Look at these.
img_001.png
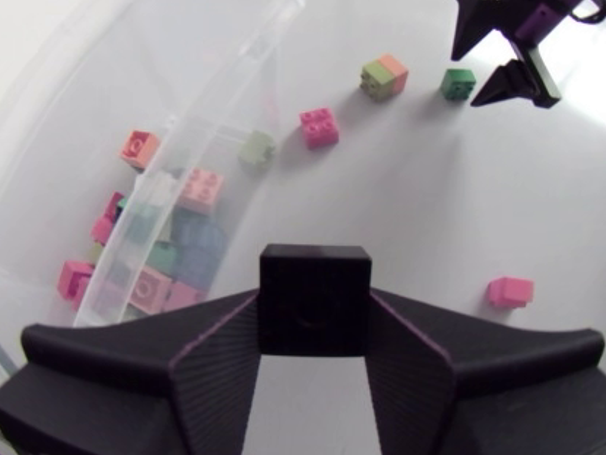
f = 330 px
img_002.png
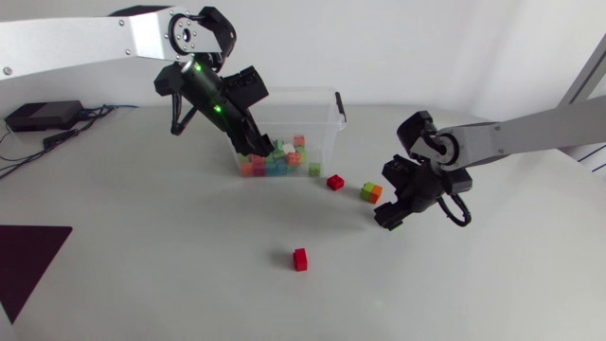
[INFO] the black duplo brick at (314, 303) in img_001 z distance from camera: 10.0 cm
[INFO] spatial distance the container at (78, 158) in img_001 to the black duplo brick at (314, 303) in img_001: 26.3 cm
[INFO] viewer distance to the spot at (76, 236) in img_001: 26.3 cm
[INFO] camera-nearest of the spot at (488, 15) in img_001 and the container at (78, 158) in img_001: the spot at (488, 15) in img_001
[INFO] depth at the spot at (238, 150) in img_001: 21.5 cm
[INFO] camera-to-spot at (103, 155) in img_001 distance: 26.9 cm
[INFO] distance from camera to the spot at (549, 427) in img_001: 3.0 cm
